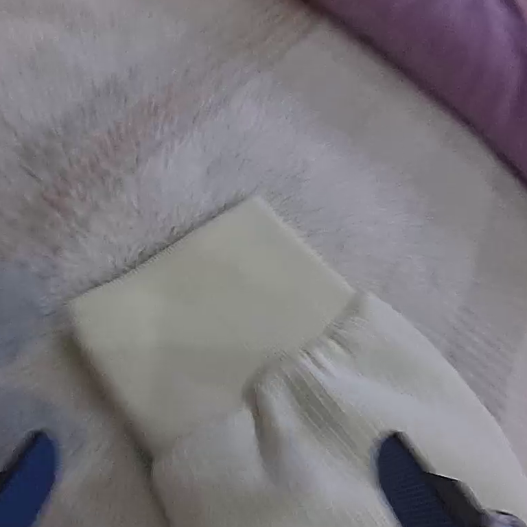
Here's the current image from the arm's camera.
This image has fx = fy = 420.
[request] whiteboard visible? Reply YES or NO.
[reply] NO
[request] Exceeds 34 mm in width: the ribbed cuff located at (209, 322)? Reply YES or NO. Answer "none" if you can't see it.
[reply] YES
